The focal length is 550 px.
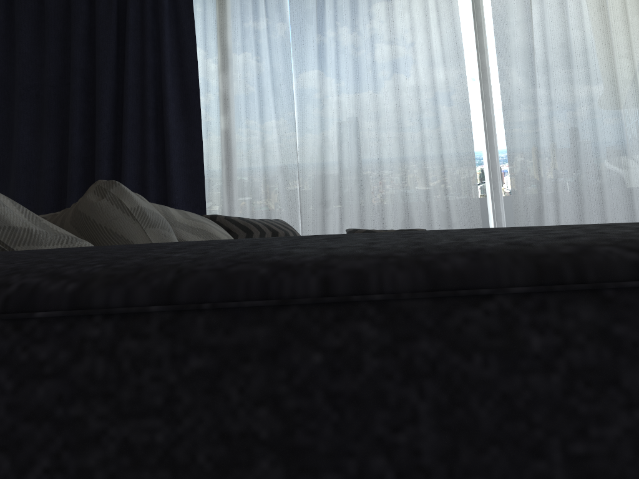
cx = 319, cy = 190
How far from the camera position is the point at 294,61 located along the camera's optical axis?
3.62 metres

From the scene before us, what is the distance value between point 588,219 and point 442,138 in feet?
3.22

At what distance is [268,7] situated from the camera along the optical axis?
365 centimetres

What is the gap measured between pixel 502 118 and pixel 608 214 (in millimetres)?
871

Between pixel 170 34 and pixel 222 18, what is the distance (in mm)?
363

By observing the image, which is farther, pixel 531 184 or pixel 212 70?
pixel 212 70

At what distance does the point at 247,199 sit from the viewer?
355 cm

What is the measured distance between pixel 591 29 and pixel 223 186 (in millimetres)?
2530

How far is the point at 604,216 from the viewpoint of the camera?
324 cm

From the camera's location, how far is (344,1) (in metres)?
3.68

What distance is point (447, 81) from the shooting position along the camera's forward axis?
348cm

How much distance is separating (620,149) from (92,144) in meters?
3.31

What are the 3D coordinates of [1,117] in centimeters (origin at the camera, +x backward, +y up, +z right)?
(-369, 49, -213)

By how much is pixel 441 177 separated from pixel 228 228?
1535 millimetres

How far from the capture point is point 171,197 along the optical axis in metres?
3.48

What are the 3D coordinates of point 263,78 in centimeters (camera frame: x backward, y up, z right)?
(-360, 73, -36)

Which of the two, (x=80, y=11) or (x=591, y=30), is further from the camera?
(x=80, y=11)

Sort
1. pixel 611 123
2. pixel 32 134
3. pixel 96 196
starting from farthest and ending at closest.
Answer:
pixel 32 134 > pixel 611 123 > pixel 96 196

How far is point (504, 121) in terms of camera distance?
338cm

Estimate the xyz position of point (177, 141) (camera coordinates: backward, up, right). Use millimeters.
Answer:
(-3551, 316, -914)

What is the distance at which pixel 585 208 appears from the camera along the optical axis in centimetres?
325

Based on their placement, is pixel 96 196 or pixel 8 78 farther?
pixel 8 78

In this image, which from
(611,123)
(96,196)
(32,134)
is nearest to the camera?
(96,196)
